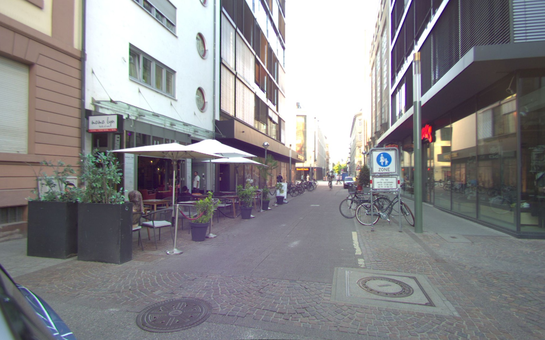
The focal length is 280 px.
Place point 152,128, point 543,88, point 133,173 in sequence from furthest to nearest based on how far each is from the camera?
point 152,128, point 133,173, point 543,88

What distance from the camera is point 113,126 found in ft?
26.1

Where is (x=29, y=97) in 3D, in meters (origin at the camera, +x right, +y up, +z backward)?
(-5.80, 1.70, -6.87)

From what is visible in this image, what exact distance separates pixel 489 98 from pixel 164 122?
39.0 feet

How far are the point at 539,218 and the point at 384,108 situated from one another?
22259mm

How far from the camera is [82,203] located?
5365 millimetres

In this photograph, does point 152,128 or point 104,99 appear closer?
point 104,99

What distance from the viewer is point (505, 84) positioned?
7.80m

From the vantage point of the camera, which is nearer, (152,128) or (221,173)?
(152,128)

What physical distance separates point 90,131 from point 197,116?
22.5ft

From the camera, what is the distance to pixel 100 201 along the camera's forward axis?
5.11 m

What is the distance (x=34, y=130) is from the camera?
687cm

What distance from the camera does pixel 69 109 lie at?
25.4 feet

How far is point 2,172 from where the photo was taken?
20.3 feet

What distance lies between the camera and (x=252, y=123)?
2300 cm

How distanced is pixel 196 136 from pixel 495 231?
12369mm

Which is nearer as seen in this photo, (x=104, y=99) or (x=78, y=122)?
(x=78, y=122)

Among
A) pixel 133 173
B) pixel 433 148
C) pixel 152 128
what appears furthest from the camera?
pixel 433 148

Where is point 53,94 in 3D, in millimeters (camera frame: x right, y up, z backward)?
(-5548, 1868, -7310)

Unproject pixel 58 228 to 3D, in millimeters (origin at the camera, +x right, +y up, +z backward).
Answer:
(-3736, -1028, -5056)

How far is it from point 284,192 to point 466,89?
1034 centimetres

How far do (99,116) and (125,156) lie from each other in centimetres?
200

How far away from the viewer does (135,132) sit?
10289 mm
